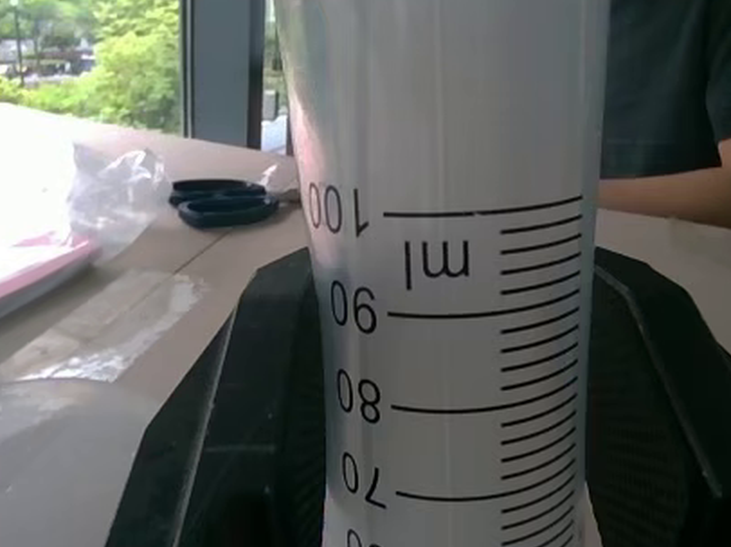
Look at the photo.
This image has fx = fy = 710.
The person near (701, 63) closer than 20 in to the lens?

No.

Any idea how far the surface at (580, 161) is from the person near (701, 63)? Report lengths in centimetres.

79.4 cm.

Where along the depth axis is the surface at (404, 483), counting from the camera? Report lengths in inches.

3.2 in.

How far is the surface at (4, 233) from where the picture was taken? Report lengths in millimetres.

467 mm.

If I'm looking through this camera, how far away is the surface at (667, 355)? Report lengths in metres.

0.070 m.

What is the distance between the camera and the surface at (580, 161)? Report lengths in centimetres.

7.2 cm.

